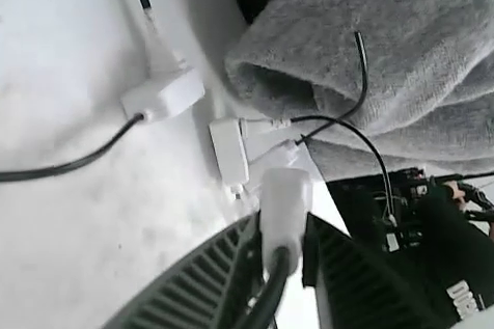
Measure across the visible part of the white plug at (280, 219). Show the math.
True span ≈ 1.2 cm
Edge pixels: (259, 219), (305, 221)
Span in the image = √((305 − 259)² + (221 − 219)²) = 46 px
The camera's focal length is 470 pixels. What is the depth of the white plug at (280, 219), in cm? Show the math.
Distance from the camera = focal length × true span / span in the image = 470 × 1.2 / 46 = 12.3 cm
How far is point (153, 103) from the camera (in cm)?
23.9
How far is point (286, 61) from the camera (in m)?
0.306
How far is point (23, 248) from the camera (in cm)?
17.7
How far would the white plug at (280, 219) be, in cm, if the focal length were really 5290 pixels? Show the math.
Distance from the camera = focal length × true span / span in the image = 5290 × 1.2 / 46 = 138.0 cm
